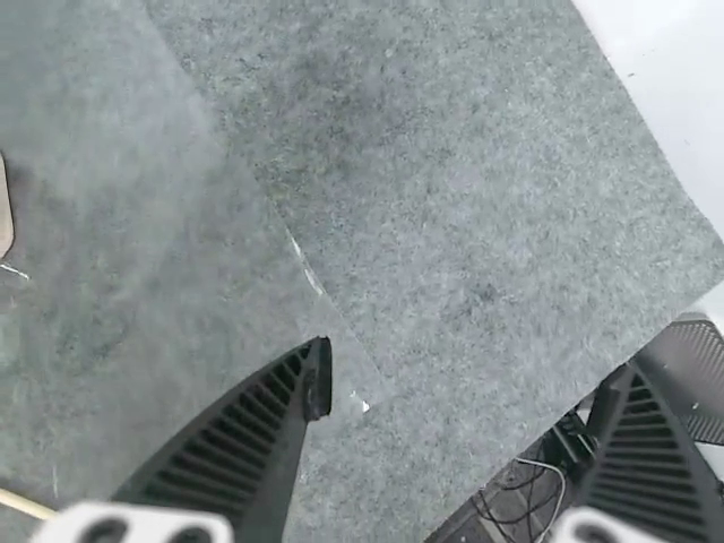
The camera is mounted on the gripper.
Compute the depth of the spot at column 618, row 232 in camera coordinates.
A) 58.5cm
B) 38.7cm
C) 88.5cm
D) 25.6cm
Answer: B
Need depth of the spot at column 617, row 302 from the camera.
A) 9.6cm
B) 19.1cm
C) 4.8cm
D) 37.9cm
Answer: D
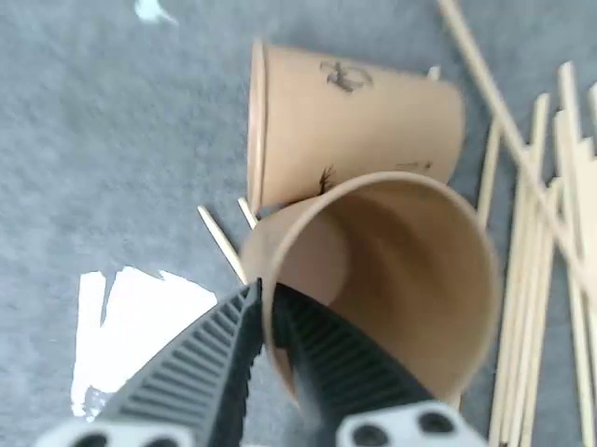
Compute the depth of the spot at column 507, row 243 in camera coordinates.
A) 23.7cm
B) 46.7cm
Answer: A
Need depth of the spot at column 477, row 78 from the camera.
A) 22.6cm
B) 10.0cm
C) 33.9cm
D) 15.0cm
Answer: A
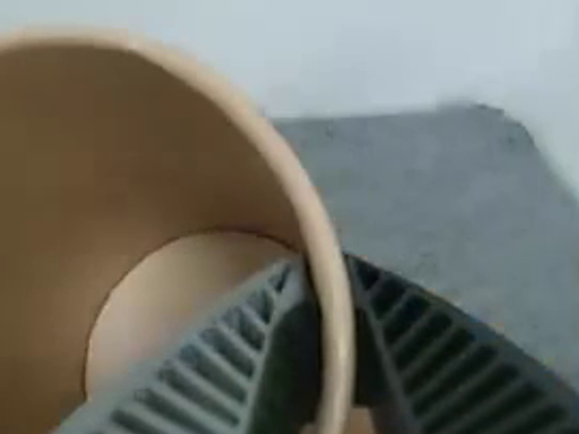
Compute the depth of the spot at column 522, row 18 in camera coordinates.
A) 152.3cm
B) 73.6cm
Answer: B
Need depth of the spot at column 285, row 373 from the camera.
A) 11.4cm
B) 23.4cm
Answer: A
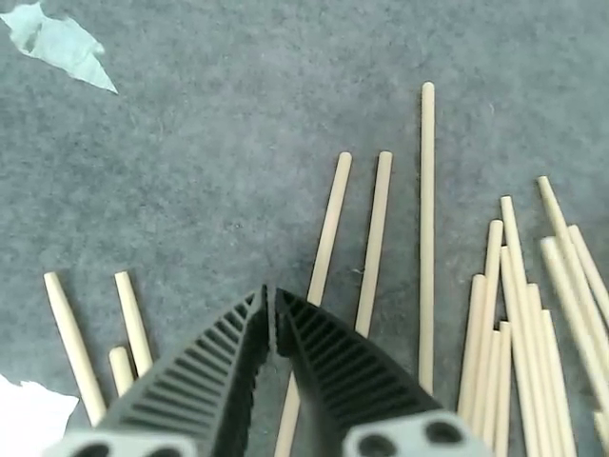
Compute the depth of the spot at column 542, row 334 in camera coordinates.
A) 33.6cm
B) 19.5cm
Answer: B
Need depth of the spot at column 203, row 290 from the camera.
A) 27.3cm
B) 44.6cm
C) 10.2cm
D) 16.7cm
Answer: D
